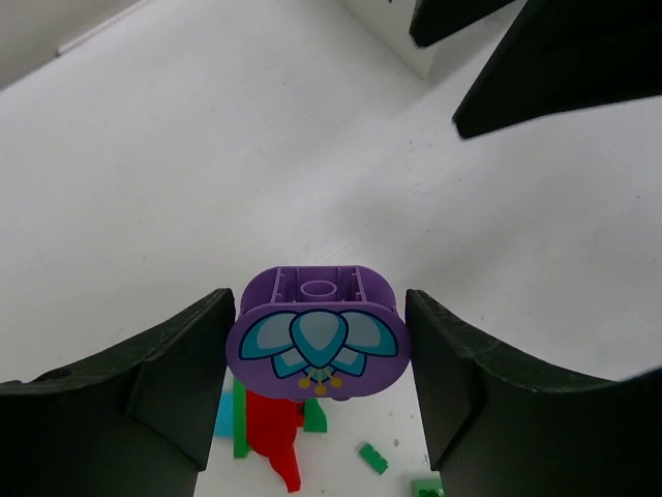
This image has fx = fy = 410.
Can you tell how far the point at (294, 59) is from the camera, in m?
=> Roughly 0.411 m.
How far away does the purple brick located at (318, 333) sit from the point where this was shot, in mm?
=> Close to 132 mm.
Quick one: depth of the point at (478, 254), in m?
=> Approximately 0.371 m.
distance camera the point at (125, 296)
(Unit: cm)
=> The depth is 35.5 cm.
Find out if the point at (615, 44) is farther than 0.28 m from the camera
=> No.
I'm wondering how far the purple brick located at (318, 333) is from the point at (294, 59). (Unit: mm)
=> Close to 359 mm.
